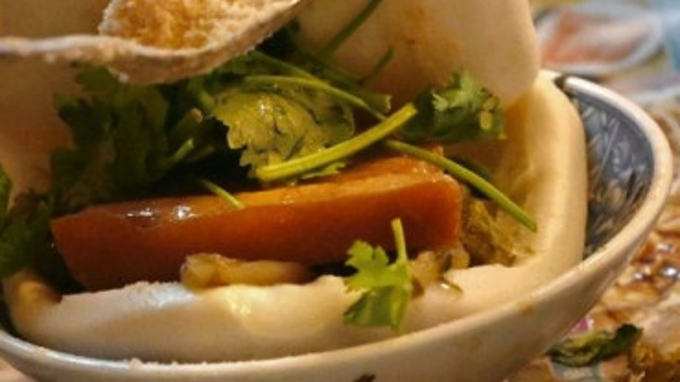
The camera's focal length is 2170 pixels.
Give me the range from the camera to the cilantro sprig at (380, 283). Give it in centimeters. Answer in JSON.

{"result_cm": 33.8}

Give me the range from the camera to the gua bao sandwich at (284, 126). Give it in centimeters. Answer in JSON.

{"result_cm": 35.9}

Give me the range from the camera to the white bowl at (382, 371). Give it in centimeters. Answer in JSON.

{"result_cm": 34.1}

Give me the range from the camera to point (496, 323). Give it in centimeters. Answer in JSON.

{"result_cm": 34.2}

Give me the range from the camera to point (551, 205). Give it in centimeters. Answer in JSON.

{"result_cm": 37.1}

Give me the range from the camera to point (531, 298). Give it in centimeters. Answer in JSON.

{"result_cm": 34.5}

